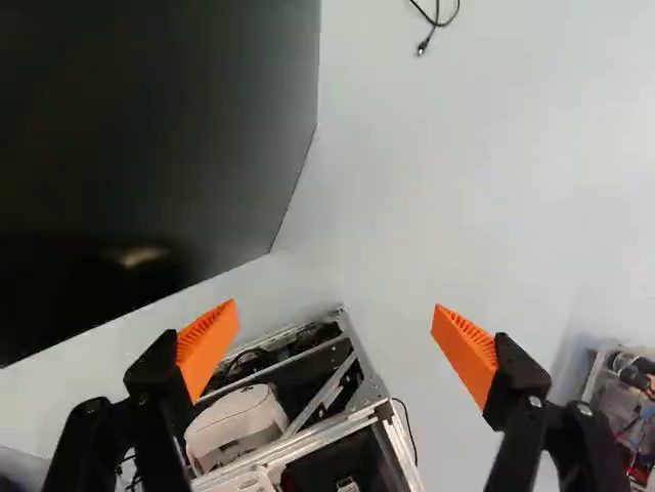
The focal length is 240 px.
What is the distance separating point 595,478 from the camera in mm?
74

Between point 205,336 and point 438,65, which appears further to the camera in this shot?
point 438,65

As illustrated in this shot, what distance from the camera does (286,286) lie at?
843 mm

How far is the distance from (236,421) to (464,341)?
0.448 meters

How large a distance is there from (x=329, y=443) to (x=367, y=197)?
2.348 ft

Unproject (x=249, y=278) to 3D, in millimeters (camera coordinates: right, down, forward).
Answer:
(-294, 76, 828)

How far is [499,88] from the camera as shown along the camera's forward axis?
0.886 meters

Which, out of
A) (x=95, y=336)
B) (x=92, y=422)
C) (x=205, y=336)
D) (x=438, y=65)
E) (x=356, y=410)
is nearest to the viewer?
(x=92, y=422)

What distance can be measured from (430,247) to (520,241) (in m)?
0.367

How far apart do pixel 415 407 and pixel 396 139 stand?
979 mm

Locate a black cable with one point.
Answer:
(435, 24)

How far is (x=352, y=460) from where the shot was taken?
361 millimetres

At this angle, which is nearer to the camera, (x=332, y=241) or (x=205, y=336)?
(x=205, y=336)

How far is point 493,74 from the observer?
2.888 ft

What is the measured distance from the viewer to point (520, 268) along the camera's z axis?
942mm

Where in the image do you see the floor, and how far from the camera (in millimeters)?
[451, 204], 900 millimeters

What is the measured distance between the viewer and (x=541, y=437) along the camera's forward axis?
90 millimetres

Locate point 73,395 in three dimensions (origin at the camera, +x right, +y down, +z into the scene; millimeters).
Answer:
(-816, 433, 733)

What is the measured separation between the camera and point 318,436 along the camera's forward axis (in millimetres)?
327
